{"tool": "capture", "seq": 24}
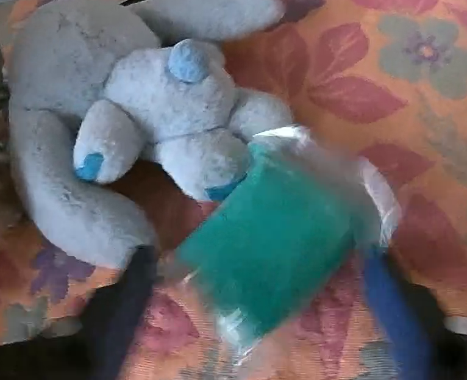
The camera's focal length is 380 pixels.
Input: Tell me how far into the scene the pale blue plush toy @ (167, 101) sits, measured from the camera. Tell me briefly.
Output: Somewhere near 12.4 cm.
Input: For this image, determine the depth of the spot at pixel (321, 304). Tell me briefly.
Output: Roughly 11.5 cm.
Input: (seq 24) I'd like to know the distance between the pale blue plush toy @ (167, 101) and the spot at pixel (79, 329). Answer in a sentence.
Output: I'd say 7.9 cm.
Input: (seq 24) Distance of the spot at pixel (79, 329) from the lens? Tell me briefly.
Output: Maybe 7.5 cm.
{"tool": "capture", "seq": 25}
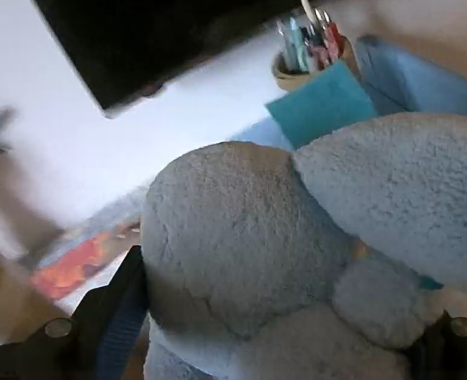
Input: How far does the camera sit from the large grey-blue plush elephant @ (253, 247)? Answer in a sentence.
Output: The large grey-blue plush elephant @ (253, 247) sits about 8.9 cm away.
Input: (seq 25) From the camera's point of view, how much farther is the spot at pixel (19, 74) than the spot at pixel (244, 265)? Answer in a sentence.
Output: The gap is 34.7 cm.
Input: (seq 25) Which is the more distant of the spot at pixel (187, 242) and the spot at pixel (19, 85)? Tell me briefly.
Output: Looks like the spot at pixel (19, 85).
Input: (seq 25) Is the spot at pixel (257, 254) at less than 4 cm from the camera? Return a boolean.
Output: false
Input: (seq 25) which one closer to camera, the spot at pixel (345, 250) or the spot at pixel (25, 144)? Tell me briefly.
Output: Looks like the spot at pixel (345, 250).
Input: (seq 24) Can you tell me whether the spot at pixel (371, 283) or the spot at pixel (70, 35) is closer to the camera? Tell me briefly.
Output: The spot at pixel (371, 283), it seems.
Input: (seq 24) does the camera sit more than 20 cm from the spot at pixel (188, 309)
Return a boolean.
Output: false
